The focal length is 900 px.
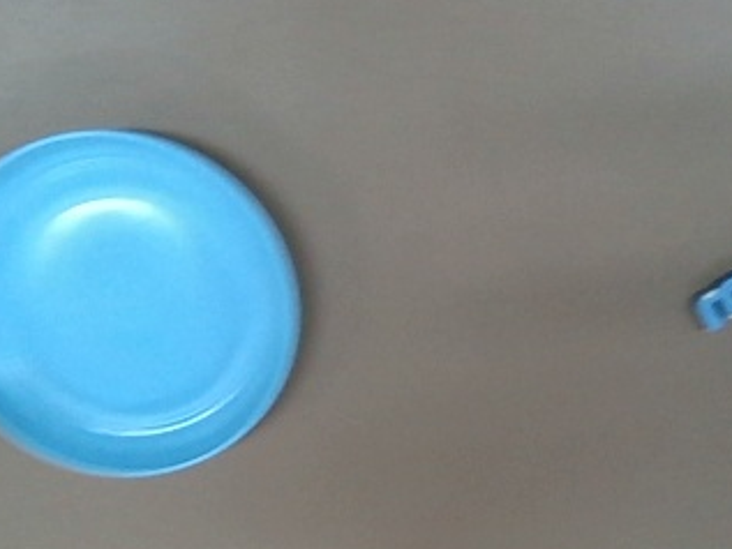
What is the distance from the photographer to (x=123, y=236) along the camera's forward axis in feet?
1.687

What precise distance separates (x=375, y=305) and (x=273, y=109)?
0.124m

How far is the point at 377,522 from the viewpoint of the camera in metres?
0.561

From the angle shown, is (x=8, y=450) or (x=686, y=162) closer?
(x=686, y=162)

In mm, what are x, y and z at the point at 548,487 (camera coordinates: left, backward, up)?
(-117, -557, -136)

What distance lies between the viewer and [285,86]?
0.501 meters

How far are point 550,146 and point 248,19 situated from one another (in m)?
0.179

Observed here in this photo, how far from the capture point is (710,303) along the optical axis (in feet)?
1.721

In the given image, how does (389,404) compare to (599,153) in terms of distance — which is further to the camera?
(389,404)

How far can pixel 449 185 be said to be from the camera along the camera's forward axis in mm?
514

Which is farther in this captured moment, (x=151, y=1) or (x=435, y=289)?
(x=435, y=289)

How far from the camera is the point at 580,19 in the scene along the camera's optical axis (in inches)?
19.45

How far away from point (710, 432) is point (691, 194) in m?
0.152

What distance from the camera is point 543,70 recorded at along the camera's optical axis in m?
0.500

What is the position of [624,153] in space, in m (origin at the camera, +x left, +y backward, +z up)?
(-0.147, -0.510, 0.068)

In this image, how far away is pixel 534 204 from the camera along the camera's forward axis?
0.516 meters

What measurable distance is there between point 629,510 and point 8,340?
1.301ft

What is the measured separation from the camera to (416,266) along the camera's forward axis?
0.524 meters

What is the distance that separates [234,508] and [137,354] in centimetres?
11.7

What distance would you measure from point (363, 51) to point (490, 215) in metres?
0.114

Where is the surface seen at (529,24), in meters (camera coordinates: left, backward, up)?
(-0.089, -0.495, 0.134)
